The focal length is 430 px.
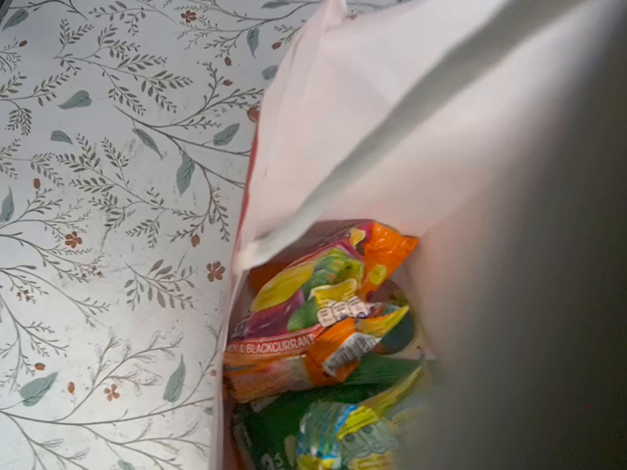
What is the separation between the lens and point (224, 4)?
44.9 cm

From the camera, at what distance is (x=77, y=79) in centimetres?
38.6

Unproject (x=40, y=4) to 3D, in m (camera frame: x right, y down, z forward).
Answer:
(-0.284, -0.228, 0.404)

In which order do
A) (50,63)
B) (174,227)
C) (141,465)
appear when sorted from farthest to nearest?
(50,63)
(174,227)
(141,465)

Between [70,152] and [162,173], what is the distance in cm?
9.0

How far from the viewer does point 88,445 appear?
0.952ft

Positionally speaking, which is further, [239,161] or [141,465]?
[239,161]

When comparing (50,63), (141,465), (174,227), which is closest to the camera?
(141,465)

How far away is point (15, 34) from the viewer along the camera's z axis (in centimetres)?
38.6

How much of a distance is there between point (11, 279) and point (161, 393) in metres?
0.158

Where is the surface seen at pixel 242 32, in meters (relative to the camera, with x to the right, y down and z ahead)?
(-0.076, -0.191, 0.442)

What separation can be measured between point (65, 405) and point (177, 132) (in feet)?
0.803

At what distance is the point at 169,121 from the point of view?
39.3 cm

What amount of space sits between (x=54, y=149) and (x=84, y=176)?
40 millimetres

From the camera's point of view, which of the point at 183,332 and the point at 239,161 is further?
the point at 239,161

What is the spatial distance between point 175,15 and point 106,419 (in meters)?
0.371

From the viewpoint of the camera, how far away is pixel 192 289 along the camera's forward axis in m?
0.348

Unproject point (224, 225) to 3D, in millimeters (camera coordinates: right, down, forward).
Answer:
(-80, -8, 373)

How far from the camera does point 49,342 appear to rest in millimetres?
305

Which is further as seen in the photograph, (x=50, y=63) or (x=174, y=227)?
(x=50, y=63)

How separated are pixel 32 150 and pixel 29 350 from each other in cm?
17.4

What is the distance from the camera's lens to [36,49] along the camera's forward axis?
0.386m

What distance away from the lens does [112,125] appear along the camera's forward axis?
379 mm
